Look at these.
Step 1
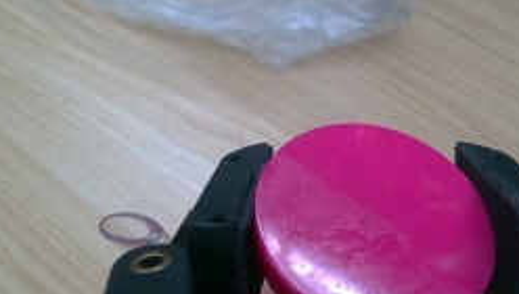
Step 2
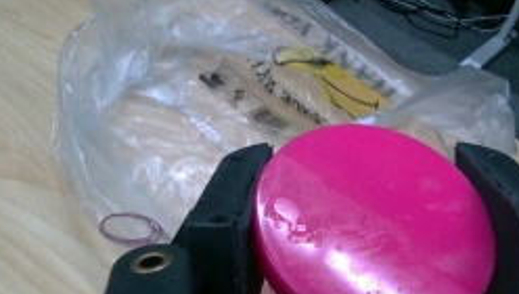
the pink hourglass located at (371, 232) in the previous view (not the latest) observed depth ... 3 in
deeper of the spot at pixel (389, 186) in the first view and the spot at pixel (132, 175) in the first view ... The spot at pixel (132, 175) in the first view
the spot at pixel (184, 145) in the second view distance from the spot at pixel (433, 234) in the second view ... 12 in
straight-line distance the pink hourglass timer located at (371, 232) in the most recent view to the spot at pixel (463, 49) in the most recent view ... 75 in
